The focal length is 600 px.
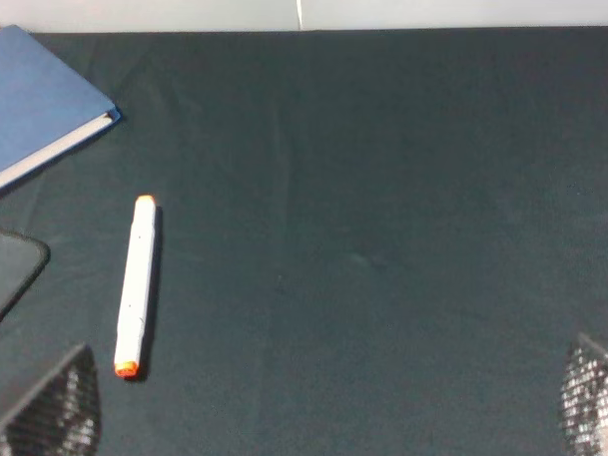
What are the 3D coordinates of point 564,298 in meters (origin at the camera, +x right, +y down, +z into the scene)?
(0.176, 0.048, 0.411)

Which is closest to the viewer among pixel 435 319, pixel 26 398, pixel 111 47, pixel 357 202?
pixel 26 398

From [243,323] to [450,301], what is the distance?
0.474 feet

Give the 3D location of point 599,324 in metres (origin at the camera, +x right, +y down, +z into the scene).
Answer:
(0.193, 0.063, 0.396)

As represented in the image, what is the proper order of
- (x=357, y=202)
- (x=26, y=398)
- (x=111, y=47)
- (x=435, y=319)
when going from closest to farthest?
(x=26, y=398) < (x=435, y=319) < (x=357, y=202) < (x=111, y=47)

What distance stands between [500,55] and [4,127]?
0.475 m

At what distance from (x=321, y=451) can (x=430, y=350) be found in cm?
9.6

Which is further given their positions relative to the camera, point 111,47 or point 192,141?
point 111,47

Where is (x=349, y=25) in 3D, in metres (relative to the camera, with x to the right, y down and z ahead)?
(0.049, -0.217, 0.648)

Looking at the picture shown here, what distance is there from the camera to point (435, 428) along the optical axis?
0.359 m

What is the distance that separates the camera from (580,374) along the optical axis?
4.57 inches

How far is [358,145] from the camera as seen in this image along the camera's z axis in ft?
1.740

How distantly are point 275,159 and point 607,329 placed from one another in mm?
288

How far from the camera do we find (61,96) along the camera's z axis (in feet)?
1.882

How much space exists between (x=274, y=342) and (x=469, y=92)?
12.35 inches

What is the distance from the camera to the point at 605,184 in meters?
0.477

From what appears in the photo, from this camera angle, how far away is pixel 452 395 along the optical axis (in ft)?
1.219

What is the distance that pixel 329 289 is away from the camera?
1.412 ft

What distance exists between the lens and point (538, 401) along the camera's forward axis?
365mm

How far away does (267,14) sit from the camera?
647 mm

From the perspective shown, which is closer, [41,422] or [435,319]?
[41,422]

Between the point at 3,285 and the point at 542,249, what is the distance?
15.73 inches

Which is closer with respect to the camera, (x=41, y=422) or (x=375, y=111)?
(x=41, y=422)
